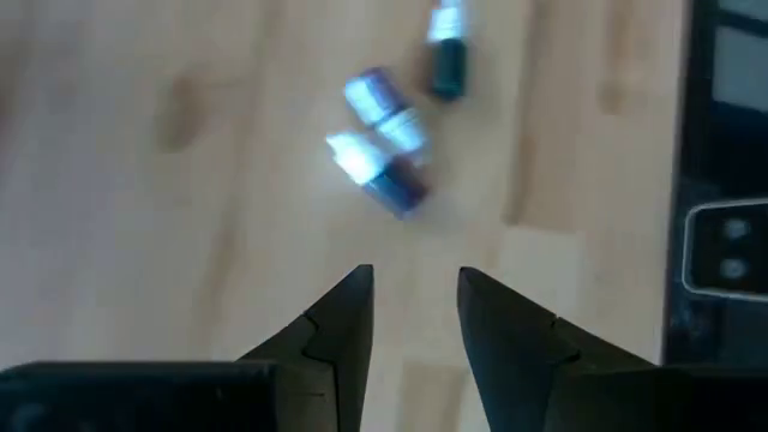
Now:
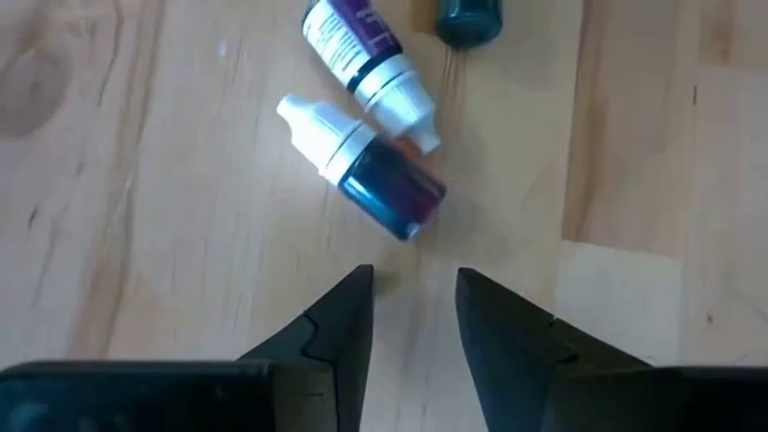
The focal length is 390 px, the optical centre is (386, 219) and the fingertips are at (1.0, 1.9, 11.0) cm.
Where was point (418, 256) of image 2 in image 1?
[411, 233]
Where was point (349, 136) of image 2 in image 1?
[373, 157]
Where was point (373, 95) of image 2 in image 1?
[389, 132]
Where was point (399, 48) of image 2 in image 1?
[406, 106]
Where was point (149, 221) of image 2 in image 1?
[249, 211]
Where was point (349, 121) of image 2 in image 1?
[374, 148]
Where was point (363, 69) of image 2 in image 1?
[384, 118]
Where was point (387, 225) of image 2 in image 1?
[391, 211]
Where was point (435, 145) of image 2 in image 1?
[425, 163]
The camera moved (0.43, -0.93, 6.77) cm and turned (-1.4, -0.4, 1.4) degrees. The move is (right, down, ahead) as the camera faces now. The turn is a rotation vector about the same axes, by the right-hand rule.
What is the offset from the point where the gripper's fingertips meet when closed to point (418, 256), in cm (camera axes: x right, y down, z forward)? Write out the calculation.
Match in image 1: (411, 233)
Lens distortion: small
With the camera's turn undone = (411, 233) rotated by (1.4, 0.4, -1.4) degrees = (414, 223)
Shift in y = 223 - 256 = -33 px
Pixels from centre = 223 - 219 = 4 px
Depth = (focal length · move down - pixels from centre · move ahead) / shift = (390 · (-0.93) - 4 · 6.77) / (-33) = (-362.7 - 27.08) / (-33) = -389.78 / (-33) = 11.8 cm
Right of the camera = (x - centre x) · depth / focal length = (418 - 386) · 11.8 / 390 = 1.0 cm
Down from the camera = (y - centre y) · depth / focal length = (256 - 219) · 11.8 / 390 = 1.1 cm
From the fingertips = (right, down, depth) - fingertips = (1.0, 1.1, 11.8) - (1.0, 1.9, 11.0) = (0.0, -0.8, 0.8) cm
Between the fingers? maybe
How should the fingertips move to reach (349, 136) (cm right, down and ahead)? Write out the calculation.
Match in image 1: (373, 157)
Lens distortion: small
With the camera's turn undone = (373, 157) rotated by (1.4, 0.4, -1.4) degrees = (374, 148)
Shift in x = 374 - 349 = 25 px
Pixels from centre = 374 - 386 = -12 px
Depth = (focal length · move right - pixels from centre · move ahead) / shift = (390 · 0.43 - (-12) · 6.77) / 25 = (167.7 - (-81.24)) / 25 = 248.94 / 25 = 10.0 cm
Right of the camera = (x - centre x) · depth / focal length = (349 - 386) · 10.0 / 390 = -0.9 cm
Down from the camera = (y - centre y) · depth / focal length = (136 - 219) · 10.0 / 390 = -2.1 cm
From the fingertips = (right, down, depth) - fingertips = (-0.9, -2.1, 10.0) - (1.0, 1.9, 11.0) = (-1.9, -4.0, -1.0) cm
Between the fingers? no
